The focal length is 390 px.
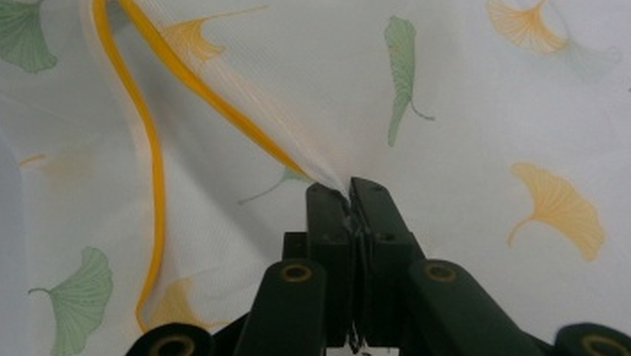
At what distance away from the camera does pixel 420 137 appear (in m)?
0.222

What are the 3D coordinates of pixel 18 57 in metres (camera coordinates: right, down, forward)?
(-0.180, -0.073, 0.232)

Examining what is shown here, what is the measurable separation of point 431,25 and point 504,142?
92 mm

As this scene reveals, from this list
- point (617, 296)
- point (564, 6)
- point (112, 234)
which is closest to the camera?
point (617, 296)

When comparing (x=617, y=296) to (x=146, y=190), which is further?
(x=146, y=190)

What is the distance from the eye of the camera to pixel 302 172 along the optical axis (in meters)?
0.218

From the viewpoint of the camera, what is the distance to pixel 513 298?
0.184 meters

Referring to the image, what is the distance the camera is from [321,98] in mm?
238

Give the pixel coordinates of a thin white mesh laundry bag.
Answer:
(468, 110)

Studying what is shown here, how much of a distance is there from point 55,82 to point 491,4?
0.926ft

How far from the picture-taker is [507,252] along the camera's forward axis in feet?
0.632

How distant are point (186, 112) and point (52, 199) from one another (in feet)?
0.317

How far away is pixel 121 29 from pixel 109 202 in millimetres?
121

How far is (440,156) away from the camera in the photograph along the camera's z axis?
21.6 cm

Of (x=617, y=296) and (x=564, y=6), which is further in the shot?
(x=564, y=6)

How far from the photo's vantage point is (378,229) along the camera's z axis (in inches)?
3.39

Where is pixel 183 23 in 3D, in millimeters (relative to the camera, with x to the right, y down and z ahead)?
(-87, -102, 255)

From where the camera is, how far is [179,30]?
9.90 inches
